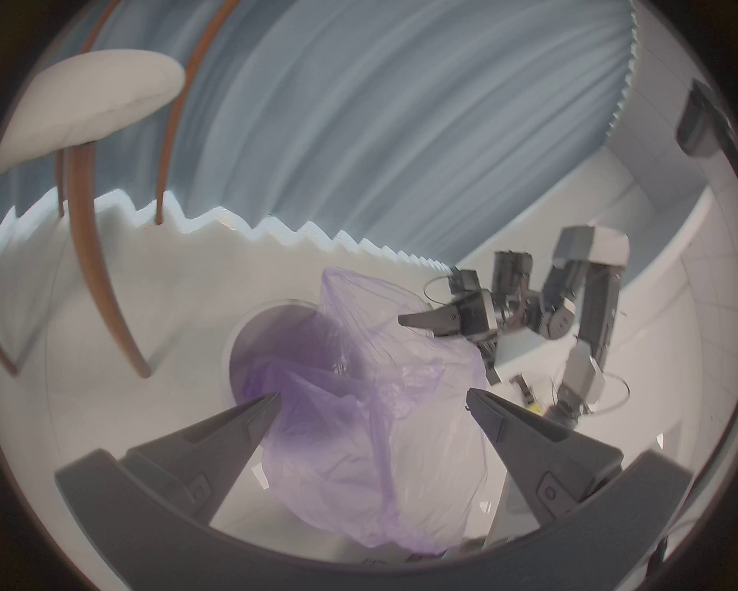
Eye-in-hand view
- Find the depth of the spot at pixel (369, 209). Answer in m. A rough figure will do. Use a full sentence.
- The distance from the camera to the spot at pixel (369, 209) comes out to 0.93 meters.
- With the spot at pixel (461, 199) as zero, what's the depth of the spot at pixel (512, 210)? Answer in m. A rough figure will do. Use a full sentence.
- Relative to the camera, the spot at pixel (512, 210) is deeper than the spot at pixel (461, 199) by 0.55 meters.
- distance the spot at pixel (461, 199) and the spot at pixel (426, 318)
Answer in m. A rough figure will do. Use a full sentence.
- The segment joining the spot at pixel (461, 199) and the spot at pixel (426, 318) has a length of 1.22 meters.
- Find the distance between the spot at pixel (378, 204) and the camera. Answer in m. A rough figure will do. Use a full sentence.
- Seen from the camera, the spot at pixel (378, 204) lies at a depth of 0.91 meters.
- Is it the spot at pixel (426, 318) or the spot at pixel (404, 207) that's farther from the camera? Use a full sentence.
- Seen from the camera, of the spot at pixel (426, 318) and the spot at pixel (404, 207) the further one is the spot at pixel (404, 207).
